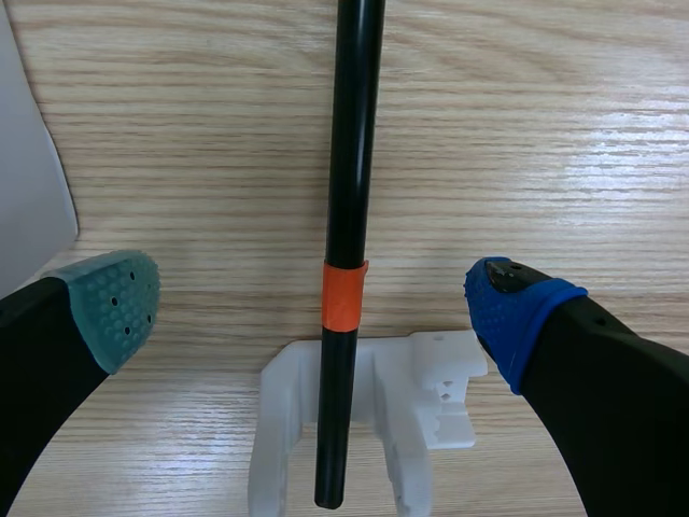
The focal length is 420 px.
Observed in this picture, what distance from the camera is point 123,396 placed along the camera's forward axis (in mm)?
180

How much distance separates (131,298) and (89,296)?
0.012 m

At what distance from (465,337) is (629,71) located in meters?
0.107

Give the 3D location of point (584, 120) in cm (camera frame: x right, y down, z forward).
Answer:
(7.7, -4.5, 13.8)

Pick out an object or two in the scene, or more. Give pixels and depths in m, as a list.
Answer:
- white holder (431,399): 0.158 m

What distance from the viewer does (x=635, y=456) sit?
0.221ft

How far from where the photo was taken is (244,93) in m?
0.127

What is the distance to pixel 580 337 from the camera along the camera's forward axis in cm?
7.9

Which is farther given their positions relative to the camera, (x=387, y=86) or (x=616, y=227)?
(x=616, y=227)

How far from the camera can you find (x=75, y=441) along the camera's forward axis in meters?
0.191

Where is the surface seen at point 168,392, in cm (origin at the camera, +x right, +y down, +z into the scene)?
(-7.9, 5.9, 18.0)

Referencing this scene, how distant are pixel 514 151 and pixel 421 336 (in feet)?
0.258

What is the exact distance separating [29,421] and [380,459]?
16.8 cm

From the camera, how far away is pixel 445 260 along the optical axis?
159mm

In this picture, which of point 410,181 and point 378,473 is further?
point 378,473

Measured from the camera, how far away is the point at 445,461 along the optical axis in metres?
0.214

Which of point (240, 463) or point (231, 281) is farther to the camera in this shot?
point (240, 463)

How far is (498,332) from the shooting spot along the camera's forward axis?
101 millimetres
